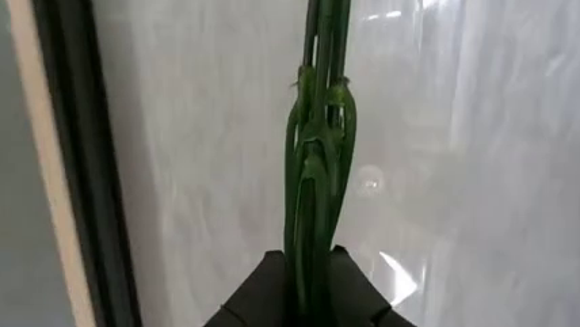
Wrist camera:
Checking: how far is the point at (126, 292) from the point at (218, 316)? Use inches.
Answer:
7.2 inches
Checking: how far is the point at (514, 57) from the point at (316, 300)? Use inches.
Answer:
6.6 inches
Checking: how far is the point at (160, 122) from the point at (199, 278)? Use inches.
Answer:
3.4 inches
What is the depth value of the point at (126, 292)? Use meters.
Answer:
0.228 meters
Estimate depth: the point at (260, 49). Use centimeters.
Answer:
19.9 centimeters
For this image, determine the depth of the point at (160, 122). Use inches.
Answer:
8.2 inches
